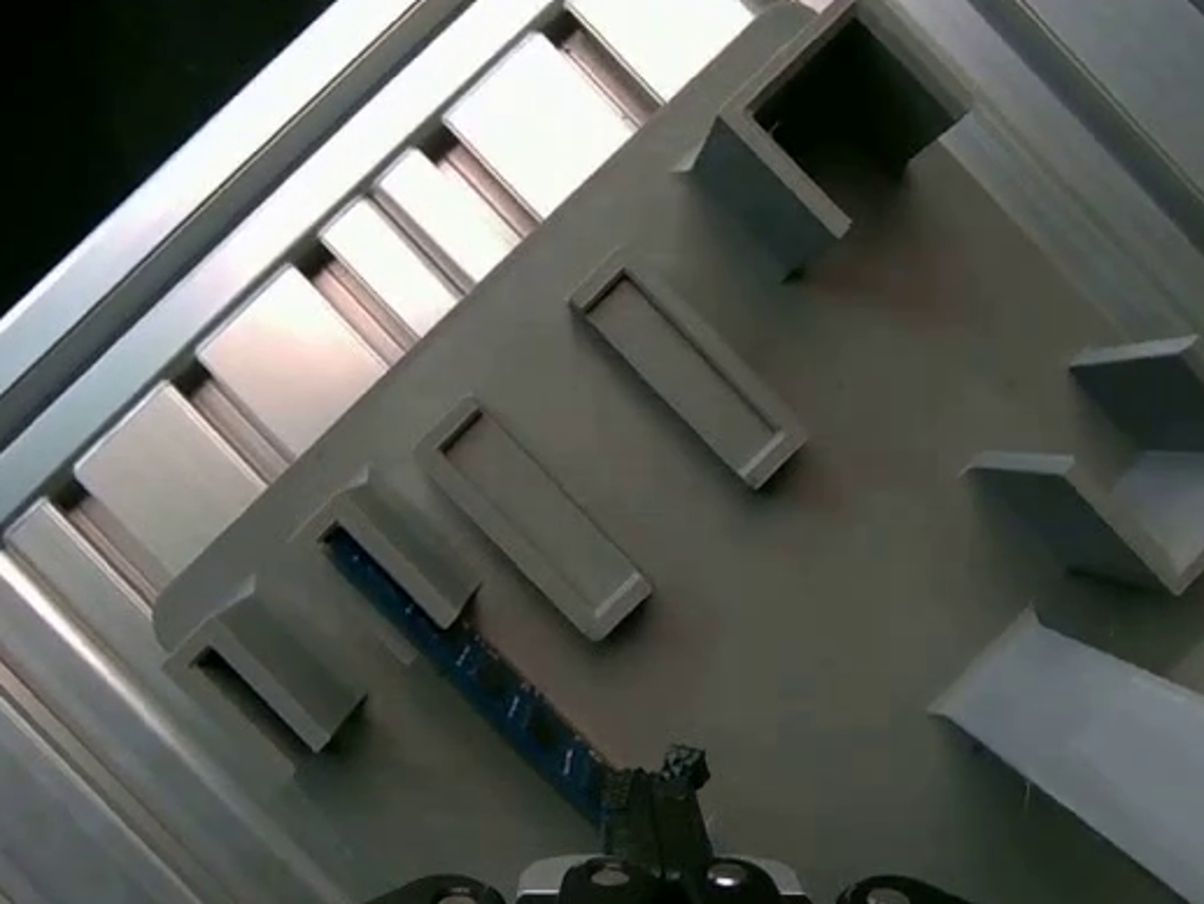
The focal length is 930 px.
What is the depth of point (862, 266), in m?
0.210
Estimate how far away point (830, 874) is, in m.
0.212
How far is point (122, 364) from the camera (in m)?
0.214
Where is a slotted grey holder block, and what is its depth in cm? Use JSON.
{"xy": [641, 318], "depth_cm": 20.0}
